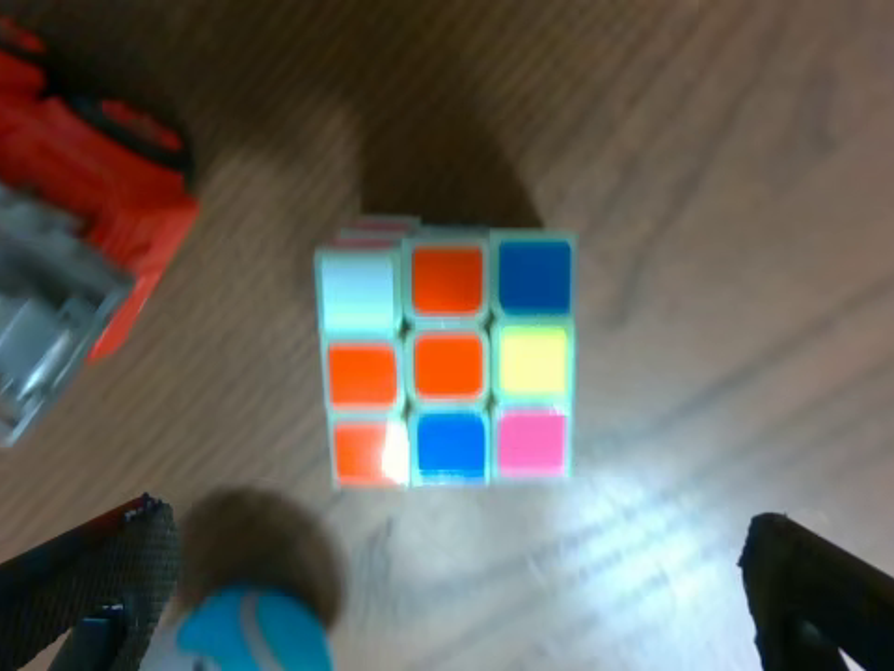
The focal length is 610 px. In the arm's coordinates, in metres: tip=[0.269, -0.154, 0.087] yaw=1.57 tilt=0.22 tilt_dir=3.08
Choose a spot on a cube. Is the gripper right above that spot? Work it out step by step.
Cube: at (446, 360)
Going straight down, the gripper lands at: (452, 449)
Error right in the picture ≈ -0.002 m
Error up in the picture ≈ 0.021 m
Picture right, in the arm's axes = (cos(yaw), sin(yaw)) = (cos(1.57), sin(1.57)) = (0.001, 1.000)
Picture up, in the arm's axes = (-sin(yaw), cos(yaw)) = (-1.000, 0.001)
Move = error right × picture right + error up × picture up = -0.002 × (0.001, 1.000) + 0.021 × (-1.000, 0.001) = (-0.021, -0.002) m
Goal = tip + move = (0.269, -0.154) + (-0.021, -0.002) = (0.248, -0.156) m
Length of the move = √((-0.021)² + (-0.002)²) = 0.021 m
Lined up (within 0.02 m)? 0.021 ≥ 0.02, so no
